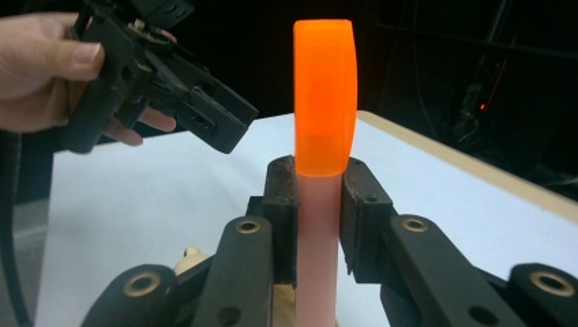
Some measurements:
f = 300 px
farther one between the spot at pixel (491, 40) and the spot at pixel (190, 85)	spot at pixel (491, 40)
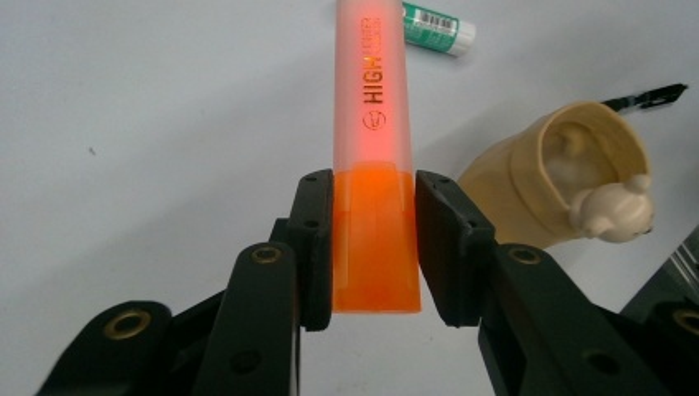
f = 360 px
farther one between the spot at pixel (295, 149) and the spot at pixel (595, 68)	spot at pixel (595, 68)
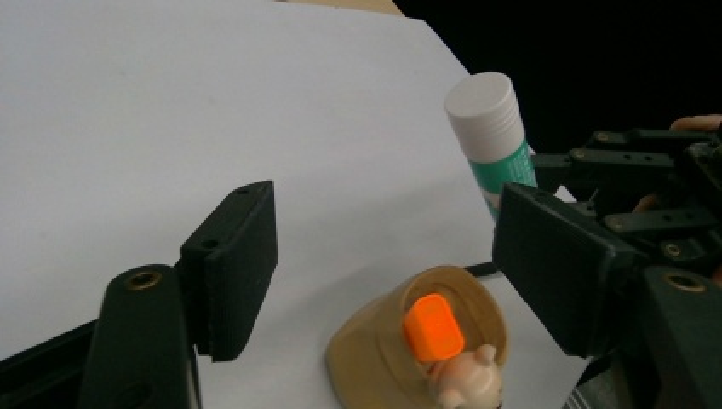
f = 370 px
farther one between the spot at pixel (193, 154) and the spot at pixel (617, 205)	spot at pixel (193, 154)
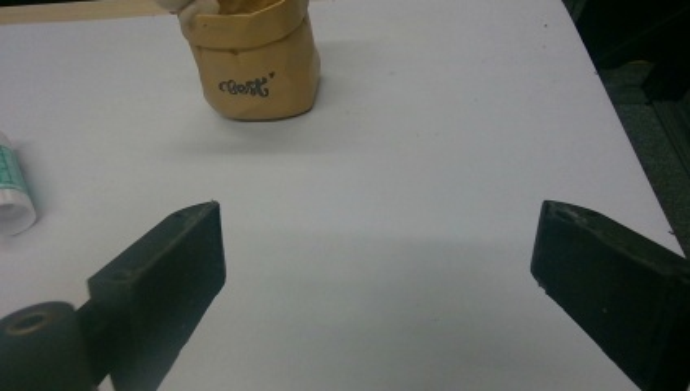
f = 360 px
farther one between the spot at pixel (370, 334) and the spot at pixel (166, 44)	spot at pixel (166, 44)
